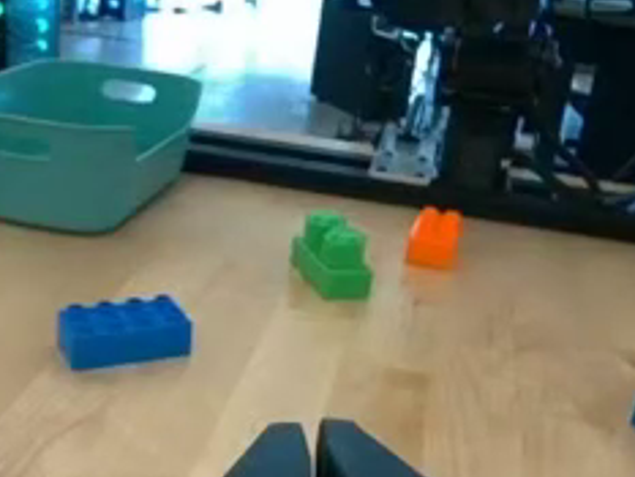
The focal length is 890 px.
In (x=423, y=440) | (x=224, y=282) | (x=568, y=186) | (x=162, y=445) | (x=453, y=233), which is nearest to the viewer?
(x=162, y=445)

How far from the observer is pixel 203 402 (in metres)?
0.42

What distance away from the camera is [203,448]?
380mm

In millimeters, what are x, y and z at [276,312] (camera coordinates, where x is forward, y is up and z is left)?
(521, -44, 25)

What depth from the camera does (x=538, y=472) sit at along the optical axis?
1.304 feet

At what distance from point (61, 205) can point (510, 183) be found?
0.37 metres

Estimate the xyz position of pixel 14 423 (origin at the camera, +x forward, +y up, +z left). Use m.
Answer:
(0.378, -0.083, 0.136)

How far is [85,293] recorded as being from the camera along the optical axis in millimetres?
512

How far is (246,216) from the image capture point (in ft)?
2.19

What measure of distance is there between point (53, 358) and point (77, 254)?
13.8cm

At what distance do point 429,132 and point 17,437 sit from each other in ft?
1.82

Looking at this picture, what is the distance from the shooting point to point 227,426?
1.311 ft

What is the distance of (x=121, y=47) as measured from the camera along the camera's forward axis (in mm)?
3741

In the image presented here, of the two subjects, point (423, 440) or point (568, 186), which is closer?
point (423, 440)

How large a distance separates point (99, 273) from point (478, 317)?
9.22 inches

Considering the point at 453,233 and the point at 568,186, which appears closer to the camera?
the point at 453,233

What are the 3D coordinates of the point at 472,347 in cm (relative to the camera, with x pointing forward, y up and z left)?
(51.0, -6.3, -8.7)

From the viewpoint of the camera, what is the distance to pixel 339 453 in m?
0.09

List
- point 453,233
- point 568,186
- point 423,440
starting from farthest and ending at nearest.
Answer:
point 568,186 > point 453,233 > point 423,440

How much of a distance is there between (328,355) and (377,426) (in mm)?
69

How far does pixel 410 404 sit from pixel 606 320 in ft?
0.61

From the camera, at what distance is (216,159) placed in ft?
2.48
